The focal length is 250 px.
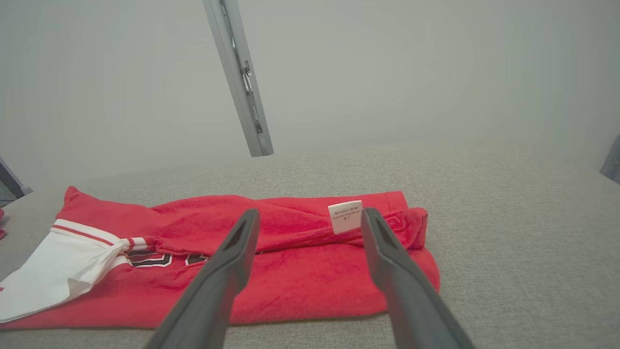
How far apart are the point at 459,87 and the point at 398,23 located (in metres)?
0.210

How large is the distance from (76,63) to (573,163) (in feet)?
3.487

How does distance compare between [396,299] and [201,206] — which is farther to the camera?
[201,206]

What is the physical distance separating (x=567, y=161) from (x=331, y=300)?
0.348 meters

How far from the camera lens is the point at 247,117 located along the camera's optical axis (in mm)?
716

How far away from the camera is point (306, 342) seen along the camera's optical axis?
15.9cm

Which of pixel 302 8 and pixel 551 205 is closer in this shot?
pixel 551 205

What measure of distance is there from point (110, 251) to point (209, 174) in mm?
211

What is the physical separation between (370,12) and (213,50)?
376 mm

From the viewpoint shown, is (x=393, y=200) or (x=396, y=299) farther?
(x=393, y=200)

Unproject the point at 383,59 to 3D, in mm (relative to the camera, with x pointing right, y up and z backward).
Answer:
(170, 268, -608)

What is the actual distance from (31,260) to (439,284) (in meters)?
0.388

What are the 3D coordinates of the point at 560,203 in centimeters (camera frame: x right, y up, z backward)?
(24.6, -2.8, -24.0)

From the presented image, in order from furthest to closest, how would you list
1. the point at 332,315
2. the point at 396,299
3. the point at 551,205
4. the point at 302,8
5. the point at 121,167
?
the point at 121,167, the point at 302,8, the point at 551,205, the point at 332,315, the point at 396,299

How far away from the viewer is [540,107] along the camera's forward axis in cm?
60.9

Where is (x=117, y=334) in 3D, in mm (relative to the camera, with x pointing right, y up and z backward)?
(-150, -124, -180)

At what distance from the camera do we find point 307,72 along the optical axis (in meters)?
0.645

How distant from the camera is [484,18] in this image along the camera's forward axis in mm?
542

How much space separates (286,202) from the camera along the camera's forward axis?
0.259m

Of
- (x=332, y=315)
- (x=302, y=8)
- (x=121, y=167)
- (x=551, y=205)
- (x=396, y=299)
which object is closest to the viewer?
(x=396, y=299)

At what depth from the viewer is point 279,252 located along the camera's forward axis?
0.687 feet

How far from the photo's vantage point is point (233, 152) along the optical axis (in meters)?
0.765

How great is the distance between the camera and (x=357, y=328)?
0.162 m
